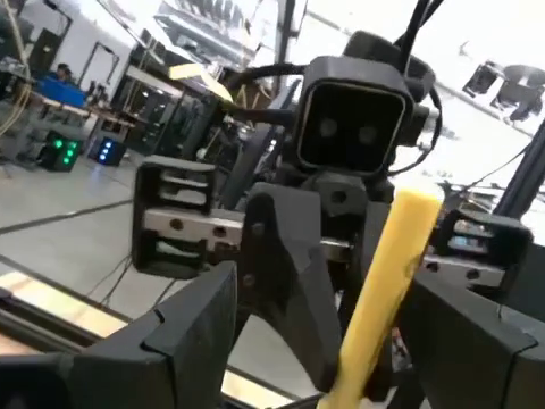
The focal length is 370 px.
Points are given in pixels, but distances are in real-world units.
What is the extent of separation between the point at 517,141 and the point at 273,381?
3.143m

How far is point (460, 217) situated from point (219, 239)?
0.384 ft

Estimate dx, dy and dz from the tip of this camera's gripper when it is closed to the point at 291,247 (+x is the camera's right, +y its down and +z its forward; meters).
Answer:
(-0.004, -0.004, 0.027)

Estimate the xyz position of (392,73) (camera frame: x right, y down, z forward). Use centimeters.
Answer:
(5.7, -6.2, 17.3)

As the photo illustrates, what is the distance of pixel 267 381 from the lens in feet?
7.964

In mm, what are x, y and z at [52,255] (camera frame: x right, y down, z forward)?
(-1543, 355, 2575)

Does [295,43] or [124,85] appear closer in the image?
[295,43]

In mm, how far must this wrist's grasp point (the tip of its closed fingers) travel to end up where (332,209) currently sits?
61

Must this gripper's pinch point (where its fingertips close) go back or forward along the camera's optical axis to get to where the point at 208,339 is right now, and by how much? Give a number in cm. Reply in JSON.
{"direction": "back", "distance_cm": 3.1}

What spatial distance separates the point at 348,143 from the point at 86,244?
323.8 cm

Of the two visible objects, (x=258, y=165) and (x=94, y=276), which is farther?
(x=94, y=276)

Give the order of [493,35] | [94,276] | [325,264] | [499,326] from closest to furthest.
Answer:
[499,326] → [325,264] → [94,276] → [493,35]

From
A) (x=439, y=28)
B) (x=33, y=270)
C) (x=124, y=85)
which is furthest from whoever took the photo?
(x=124, y=85)

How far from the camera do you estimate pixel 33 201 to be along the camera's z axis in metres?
3.280

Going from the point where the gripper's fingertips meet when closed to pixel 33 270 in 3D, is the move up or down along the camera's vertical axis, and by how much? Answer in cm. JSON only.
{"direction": "down", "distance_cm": 39.2}

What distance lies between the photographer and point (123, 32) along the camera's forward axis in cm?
495.7

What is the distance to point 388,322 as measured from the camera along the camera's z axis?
0.089 meters

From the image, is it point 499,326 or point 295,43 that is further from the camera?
point 295,43

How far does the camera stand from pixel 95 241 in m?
3.128

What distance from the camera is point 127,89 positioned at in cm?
521.2

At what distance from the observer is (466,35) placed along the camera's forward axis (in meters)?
3.008

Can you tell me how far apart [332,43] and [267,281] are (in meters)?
3.815

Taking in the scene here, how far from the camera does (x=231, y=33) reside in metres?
4.668

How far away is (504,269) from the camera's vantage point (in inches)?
6.85

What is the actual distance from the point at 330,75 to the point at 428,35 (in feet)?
12.108

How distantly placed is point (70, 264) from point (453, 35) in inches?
139.02

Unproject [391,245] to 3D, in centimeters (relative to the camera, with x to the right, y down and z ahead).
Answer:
(2.6, 0.9, 8.1)
